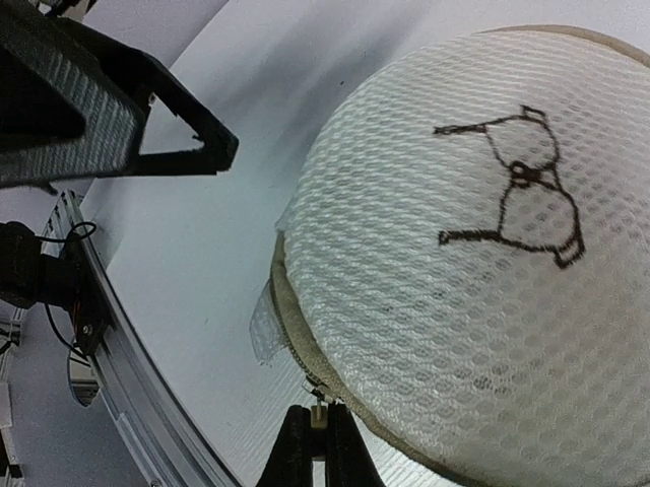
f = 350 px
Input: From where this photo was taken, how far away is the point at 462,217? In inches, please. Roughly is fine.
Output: The depth is 3 inches.
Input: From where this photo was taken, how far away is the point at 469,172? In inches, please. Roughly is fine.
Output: The depth is 3 inches.
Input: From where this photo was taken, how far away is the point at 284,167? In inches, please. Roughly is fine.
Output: The depth is 12 inches.
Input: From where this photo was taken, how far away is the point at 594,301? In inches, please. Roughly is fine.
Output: The depth is 2 inches.
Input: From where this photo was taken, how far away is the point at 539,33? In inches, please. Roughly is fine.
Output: The depth is 4 inches.
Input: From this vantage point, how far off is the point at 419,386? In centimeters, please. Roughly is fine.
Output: Depth: 7 centimeters.
